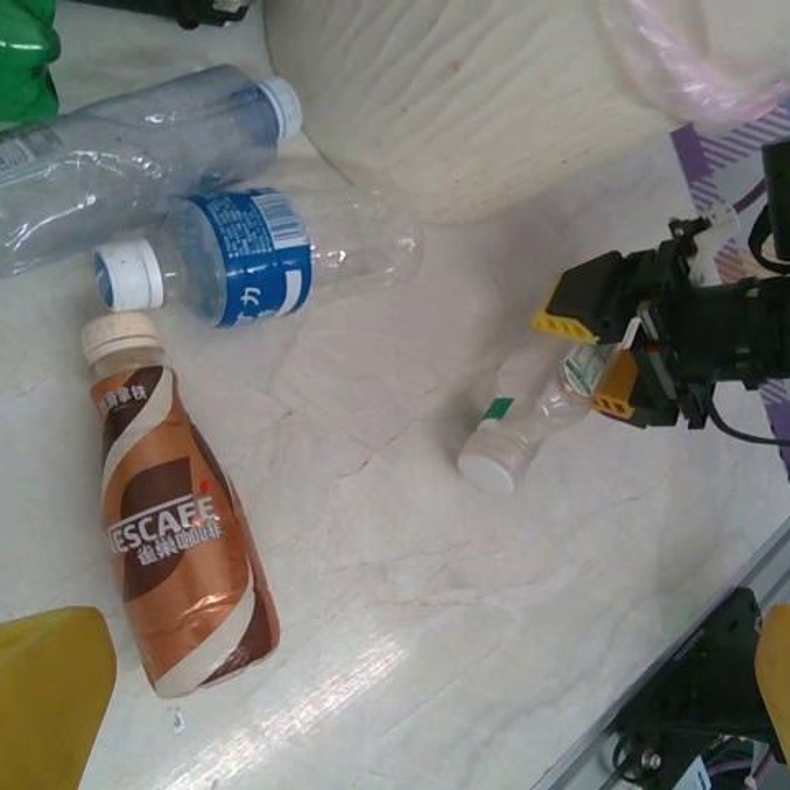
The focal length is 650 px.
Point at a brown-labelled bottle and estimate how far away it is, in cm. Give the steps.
Position in the image: (176, 535)
Endpoints: (108, 315), (222, 679)
Size in the image = sqrt((222 - 108)**2 + (679 - 315)**2) = 381 px
Physical size ~ 16.2 cm
Depth = focal length * physical size / size in the image = 650 * 16.2 / 381 = 27.6 cm
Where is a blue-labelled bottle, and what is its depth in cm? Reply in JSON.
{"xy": [265, 274], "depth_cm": 29.6}
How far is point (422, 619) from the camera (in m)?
0.383
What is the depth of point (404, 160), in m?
0.368
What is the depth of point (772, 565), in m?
0.612
